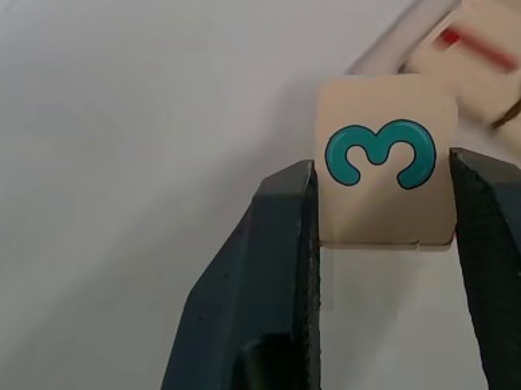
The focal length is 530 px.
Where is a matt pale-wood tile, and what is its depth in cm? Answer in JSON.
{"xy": [387, 181], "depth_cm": 9.6}
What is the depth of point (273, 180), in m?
0.088
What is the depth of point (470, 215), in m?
0.087
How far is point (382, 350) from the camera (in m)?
0.102
